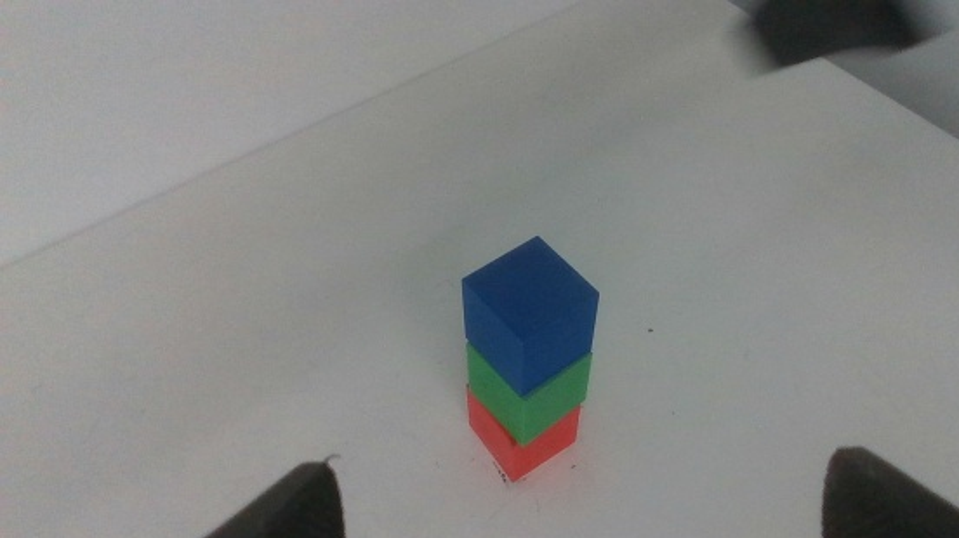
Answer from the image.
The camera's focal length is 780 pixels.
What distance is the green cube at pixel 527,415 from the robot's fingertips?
Around 31.1 centimetres, I'd say.
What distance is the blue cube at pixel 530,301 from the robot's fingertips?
Around 27.3 centimetres, I'd say.
